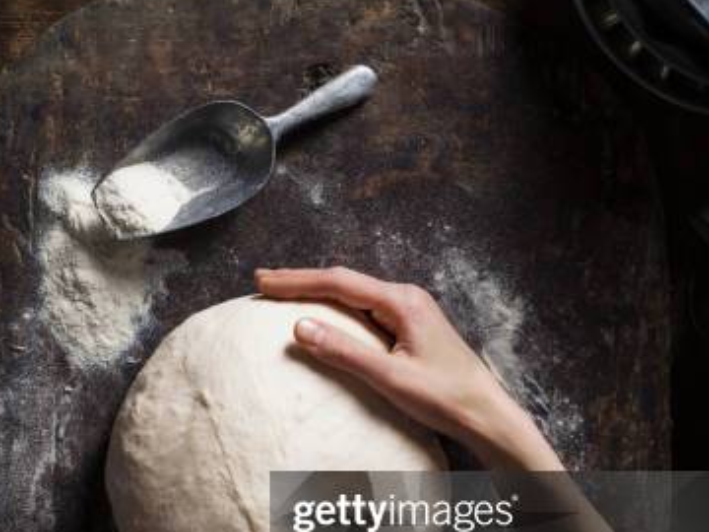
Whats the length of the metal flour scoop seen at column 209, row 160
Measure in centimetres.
20.0 centimetres

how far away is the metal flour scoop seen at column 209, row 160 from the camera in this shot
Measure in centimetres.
111.4 centimetres

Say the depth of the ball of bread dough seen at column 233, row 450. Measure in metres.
1.036 metres

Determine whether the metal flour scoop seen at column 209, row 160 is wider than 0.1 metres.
no

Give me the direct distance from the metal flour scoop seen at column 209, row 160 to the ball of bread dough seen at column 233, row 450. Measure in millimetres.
200 millimetres

